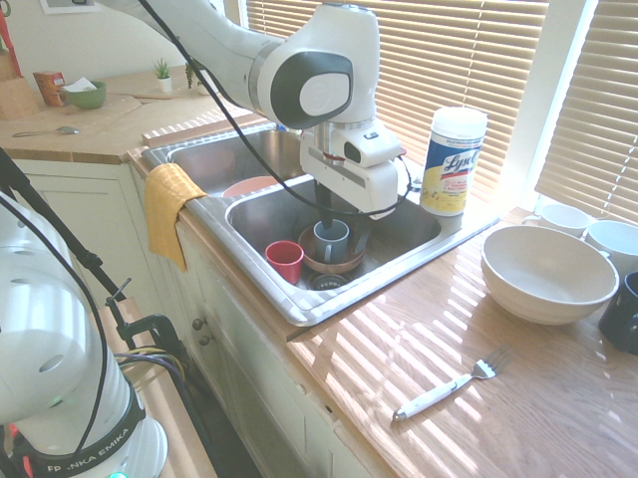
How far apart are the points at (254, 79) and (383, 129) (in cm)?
18.6
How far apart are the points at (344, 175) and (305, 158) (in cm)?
10.5
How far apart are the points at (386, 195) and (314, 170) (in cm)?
15.6
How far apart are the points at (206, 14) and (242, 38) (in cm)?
5.1
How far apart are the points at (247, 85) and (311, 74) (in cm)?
8.5
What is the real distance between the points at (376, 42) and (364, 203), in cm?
20.3
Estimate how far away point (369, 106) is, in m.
0.511
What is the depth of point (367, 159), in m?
0.494
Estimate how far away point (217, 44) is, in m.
0.464
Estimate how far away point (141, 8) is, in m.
0.351
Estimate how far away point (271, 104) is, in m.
0.433
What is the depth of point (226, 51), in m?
0.474
